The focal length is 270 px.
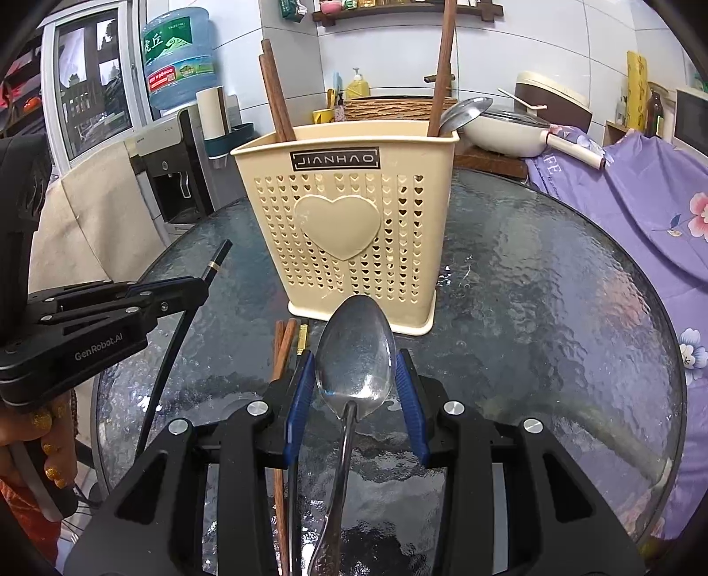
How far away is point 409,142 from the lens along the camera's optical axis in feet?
0.395

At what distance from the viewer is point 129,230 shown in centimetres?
76.7

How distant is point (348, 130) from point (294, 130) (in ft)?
0.153

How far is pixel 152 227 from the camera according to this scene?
2.860 feet

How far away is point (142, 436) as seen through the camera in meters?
0.136

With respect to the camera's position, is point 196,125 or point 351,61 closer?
point 196,125

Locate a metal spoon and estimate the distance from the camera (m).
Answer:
(355,354), 0.118 m

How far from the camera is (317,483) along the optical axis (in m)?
0.138

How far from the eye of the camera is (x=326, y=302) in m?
0.230

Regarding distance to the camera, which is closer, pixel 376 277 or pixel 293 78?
pixel 376 277

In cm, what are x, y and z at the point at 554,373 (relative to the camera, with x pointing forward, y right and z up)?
(17.2, 16.6, -7.2)

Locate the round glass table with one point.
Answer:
(552, 310)

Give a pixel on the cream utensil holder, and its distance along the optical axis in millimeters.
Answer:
(349,231), 170 millimeters

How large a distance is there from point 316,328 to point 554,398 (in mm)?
212

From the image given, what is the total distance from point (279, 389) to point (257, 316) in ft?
0.589

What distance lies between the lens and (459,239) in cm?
32.5

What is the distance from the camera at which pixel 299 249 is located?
0.649 feet

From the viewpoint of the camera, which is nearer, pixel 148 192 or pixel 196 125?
pixel 196 125

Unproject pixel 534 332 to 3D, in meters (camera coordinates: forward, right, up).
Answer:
(0.206, 0.164, -0.042)

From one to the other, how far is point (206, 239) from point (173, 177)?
0.672 meters
